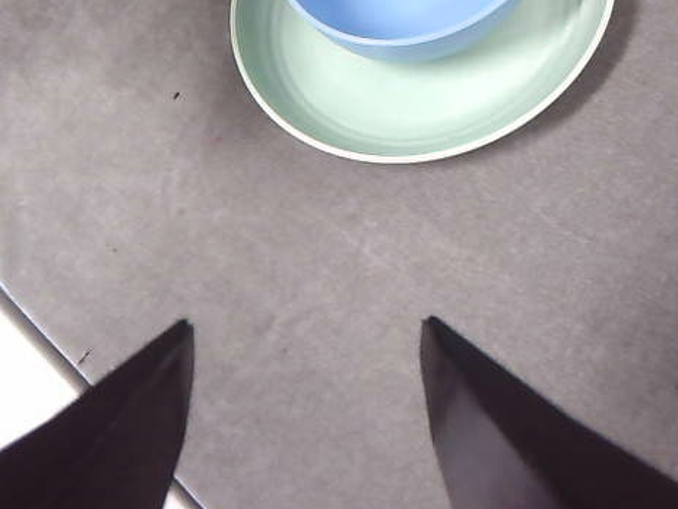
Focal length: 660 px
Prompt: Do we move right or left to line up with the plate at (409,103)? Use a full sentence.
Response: Compared with the jaws, the plate at (409,103) is off to the right.

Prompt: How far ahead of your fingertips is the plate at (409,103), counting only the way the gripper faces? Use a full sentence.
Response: In the pointing direction, the distance still to close between the jaws and the plate at (409,103) is 0.232 metres.

